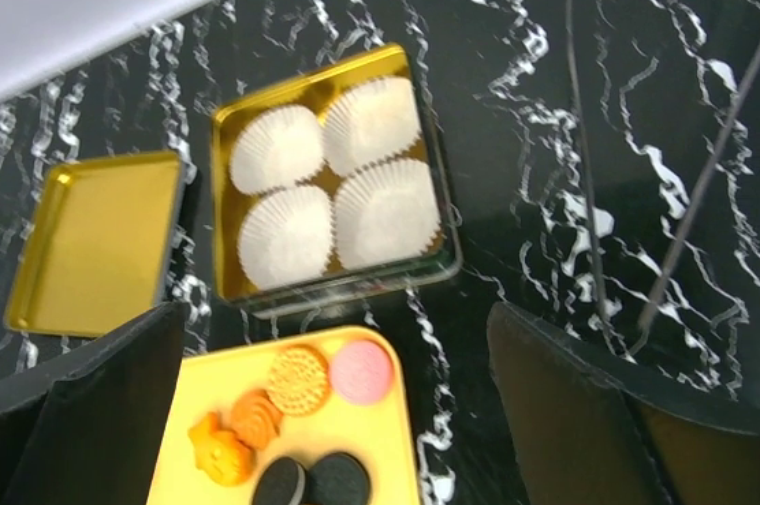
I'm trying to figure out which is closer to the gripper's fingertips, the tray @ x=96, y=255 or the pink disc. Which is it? The pink disc
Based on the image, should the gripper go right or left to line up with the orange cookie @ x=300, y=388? Left
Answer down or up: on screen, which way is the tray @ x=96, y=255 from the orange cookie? Up
